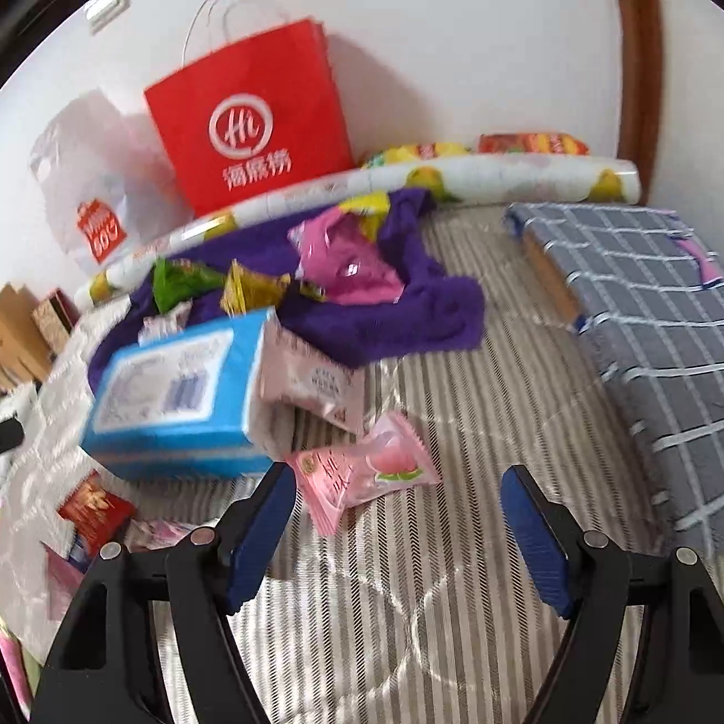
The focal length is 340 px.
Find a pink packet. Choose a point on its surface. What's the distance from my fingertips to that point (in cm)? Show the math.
Where the fingertips would meet: pixel (400, 473), depth: about 12.9 cm
Pink packet: pixel (346, 476), depth: about 16.4 cm
Ahead = object depth - fingertip depth = 16.4 - 12.9 = 3.5 cm
Right of the fingertips: about -2.7 cm
Down from the fingertips: about 1.2 cm
Total distance = sqrt(ahead^2 + right^2 + down^2) = sqrt(3.5^2 + (-2.7)^2 + 1.2^2) = 4.6 cm
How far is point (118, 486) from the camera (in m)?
0.20
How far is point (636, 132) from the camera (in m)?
0.35
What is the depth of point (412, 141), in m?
0.43
